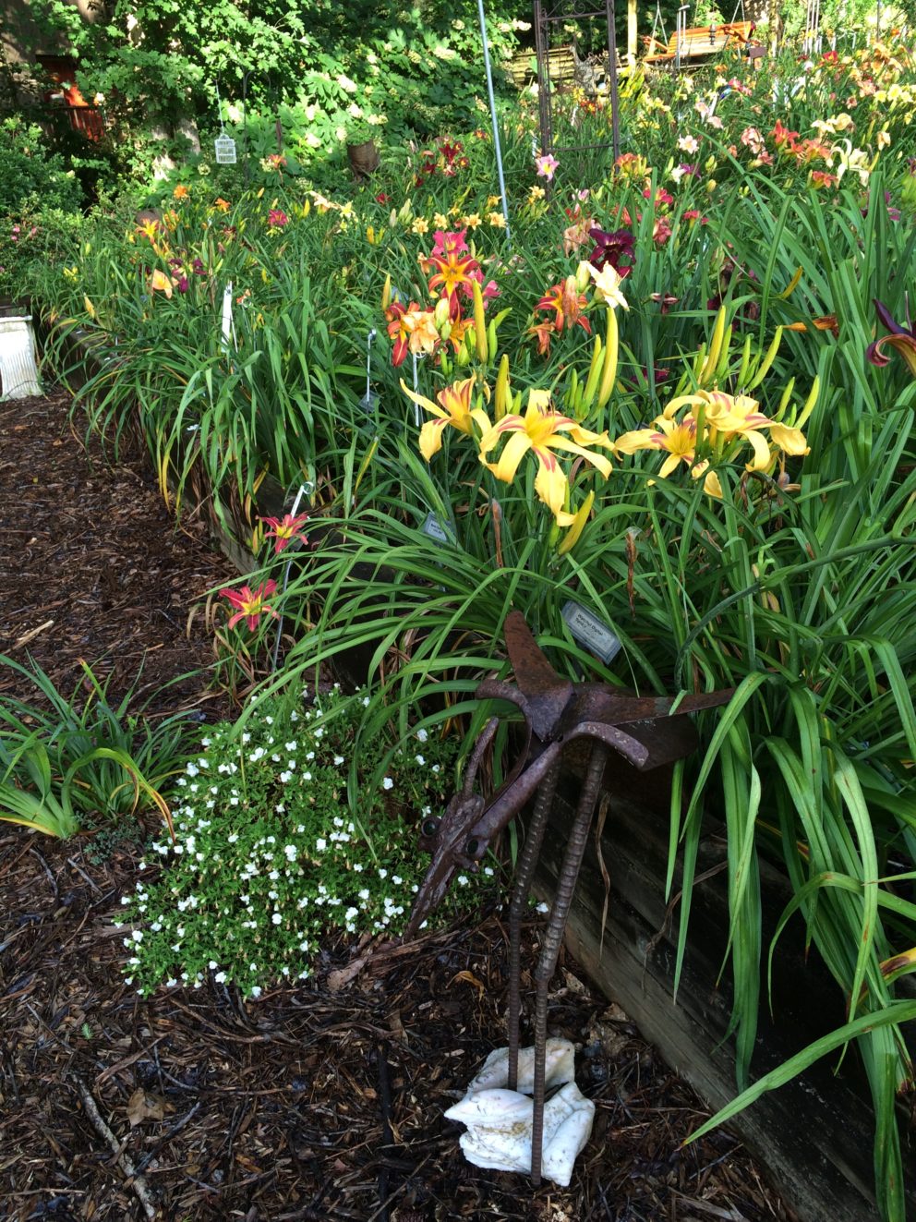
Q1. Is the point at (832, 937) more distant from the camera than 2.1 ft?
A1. Yes.

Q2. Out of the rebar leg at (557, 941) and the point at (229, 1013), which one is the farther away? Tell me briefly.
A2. The point at (229, 1013) is the farther one.

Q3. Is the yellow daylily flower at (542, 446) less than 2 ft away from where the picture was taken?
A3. No.

